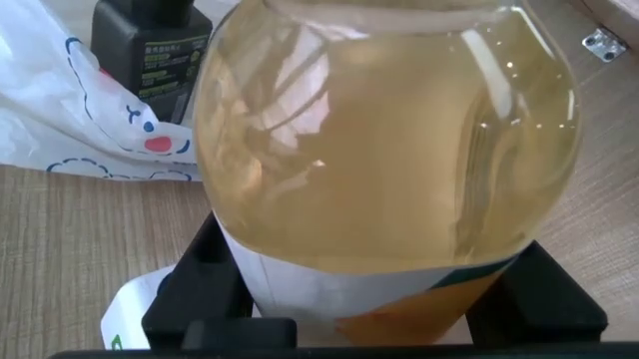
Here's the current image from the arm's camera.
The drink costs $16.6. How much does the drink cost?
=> $16.6
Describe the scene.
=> A clear bottle of pale yellow liquid with a white, orange and green label fills the middle of the view, between black gripper fingers. Behind it on a wood-grain surface are a white plastic bag with a blue and pink cartoon print and a black bottle. A small metal fitting, like a hinge, is visible at the top right.
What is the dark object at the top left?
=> A black bottle
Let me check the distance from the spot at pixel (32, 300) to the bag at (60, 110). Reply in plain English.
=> About 10.1 cm.
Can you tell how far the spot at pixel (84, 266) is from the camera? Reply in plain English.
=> Approximately 17.9 cm.
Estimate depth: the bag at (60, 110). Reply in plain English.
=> It's 18.1 cm away.
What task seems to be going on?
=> Gripping a bottle of liquid
